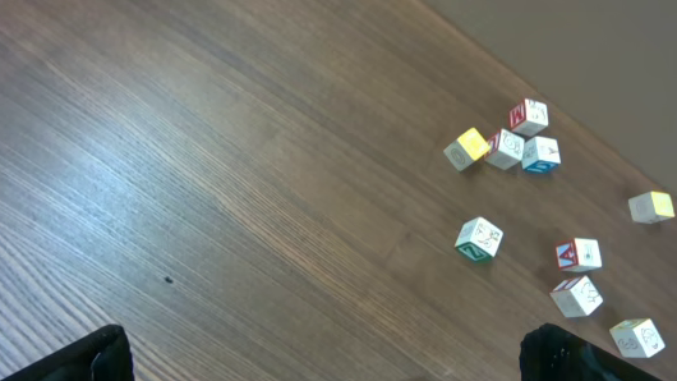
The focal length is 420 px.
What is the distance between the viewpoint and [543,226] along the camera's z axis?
469 mm

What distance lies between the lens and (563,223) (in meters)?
0.479

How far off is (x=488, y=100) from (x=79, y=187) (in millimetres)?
451

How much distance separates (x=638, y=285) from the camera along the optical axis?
1.566 ft

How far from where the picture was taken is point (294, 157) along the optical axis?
410 mm

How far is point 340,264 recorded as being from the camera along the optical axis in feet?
1.262

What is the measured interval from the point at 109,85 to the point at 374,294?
314mm

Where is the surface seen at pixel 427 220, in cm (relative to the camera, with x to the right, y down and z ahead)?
(9.1, 3.1, 42.8)

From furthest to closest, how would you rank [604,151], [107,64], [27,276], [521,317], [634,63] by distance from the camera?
[604,151]
[634,63]
[521,317]
[107,64]
[27,276]

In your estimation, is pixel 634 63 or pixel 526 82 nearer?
pixel 634 63

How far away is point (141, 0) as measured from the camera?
1.398ft

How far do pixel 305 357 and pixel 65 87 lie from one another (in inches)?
12.64

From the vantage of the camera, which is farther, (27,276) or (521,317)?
(521,317)

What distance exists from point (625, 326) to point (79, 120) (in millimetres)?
577

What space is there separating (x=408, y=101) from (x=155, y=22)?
281 millimetres

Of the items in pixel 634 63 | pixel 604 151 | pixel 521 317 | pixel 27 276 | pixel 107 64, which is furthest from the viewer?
pixel 604 151

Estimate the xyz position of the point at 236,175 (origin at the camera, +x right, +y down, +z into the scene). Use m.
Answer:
(-0.095, -0.014, 0.387)

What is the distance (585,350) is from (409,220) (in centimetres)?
34.5

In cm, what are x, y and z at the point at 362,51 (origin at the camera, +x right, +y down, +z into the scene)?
(2.7, -16.1, 48.5)

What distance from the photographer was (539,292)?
1.429 feet

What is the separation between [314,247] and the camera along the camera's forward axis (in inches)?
15.08

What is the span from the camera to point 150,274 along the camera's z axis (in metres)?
0.335
